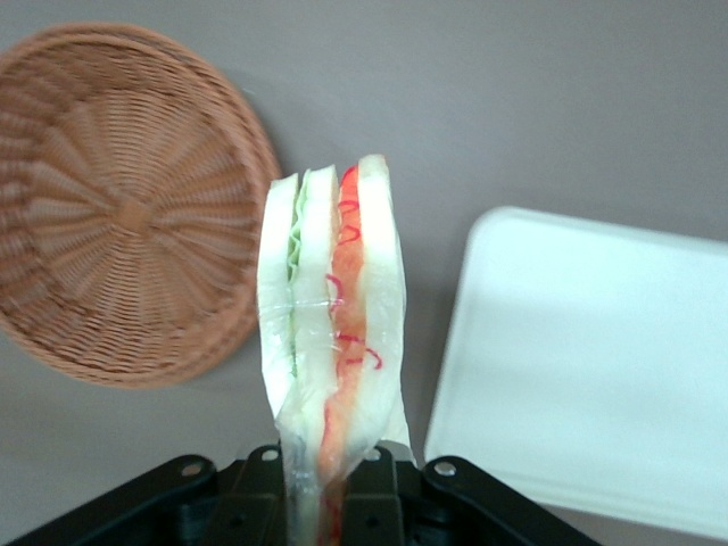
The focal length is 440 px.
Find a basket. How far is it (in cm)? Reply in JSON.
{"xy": [120, 216], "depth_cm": 39.5}
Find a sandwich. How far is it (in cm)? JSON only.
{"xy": [332, 331], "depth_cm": 12.8}
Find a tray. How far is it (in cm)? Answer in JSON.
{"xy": [592, 363], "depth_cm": 40.1}
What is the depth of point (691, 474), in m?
0.411
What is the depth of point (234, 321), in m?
0.366
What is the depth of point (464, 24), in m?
0.362
